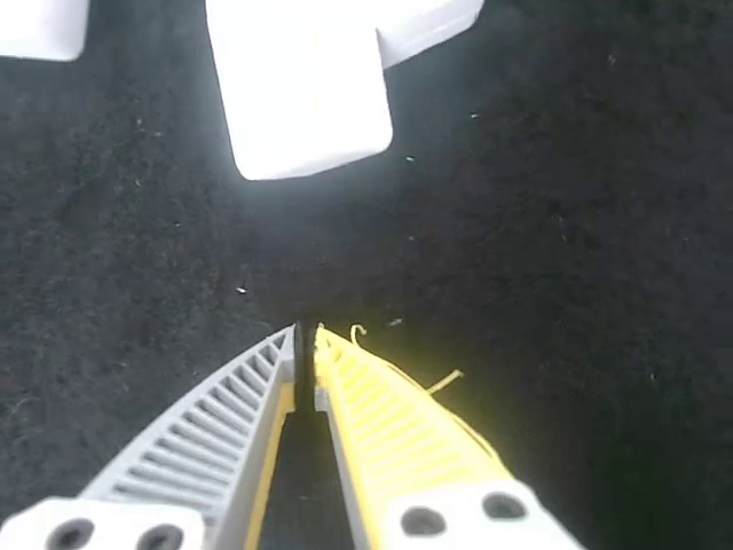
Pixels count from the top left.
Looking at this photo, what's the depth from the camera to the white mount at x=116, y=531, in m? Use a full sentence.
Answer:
From the viewpoint of this photo, the white mount at x=116, y=531 is 0.067 m away.
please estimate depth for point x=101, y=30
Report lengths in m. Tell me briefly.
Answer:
Point x=101, y=30 lies at roughly 0.131 m from the camera.
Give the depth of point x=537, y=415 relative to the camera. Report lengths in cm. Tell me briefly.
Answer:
Along the camera's viewing axis, point x=537, y=415 is 13.2 cm out.
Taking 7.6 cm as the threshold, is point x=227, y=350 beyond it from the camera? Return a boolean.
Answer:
true
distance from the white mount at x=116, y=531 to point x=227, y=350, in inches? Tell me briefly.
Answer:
The white mount at x=116, y=531 and point x=227, y=350 are 2.6 in apart.
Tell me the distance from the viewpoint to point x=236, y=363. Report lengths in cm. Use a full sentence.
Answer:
From where the picture was taken, point x=236, y=363 is about 11.0 cm away.
